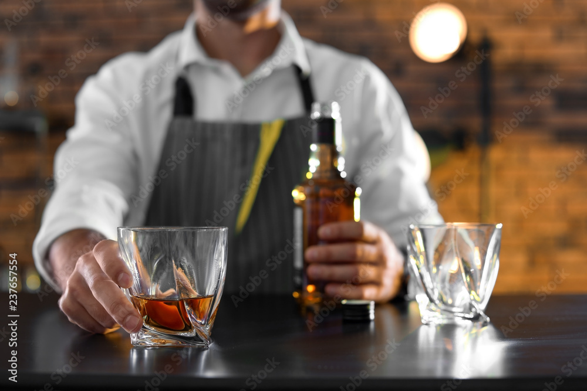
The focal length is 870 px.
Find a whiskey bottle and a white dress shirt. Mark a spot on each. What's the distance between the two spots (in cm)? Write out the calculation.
Whiskey bottle: pixel (321, 199), depth ≈ 92.8 cm
White dress shirt: pixel (226, 97), depth ≈ 131.0 cm
Offset across the image ≈ 20.2 cm
Depth offset = 131.0 - 92.8 = 38.2 cm
Distance = sqrt(offset across the image^2 + depth offset^2) = sqrt(20.2^2 + 38.2^2) = 43.2 cm
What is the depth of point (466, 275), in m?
0.82
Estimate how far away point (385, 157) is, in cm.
128.7
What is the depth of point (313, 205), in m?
0.93
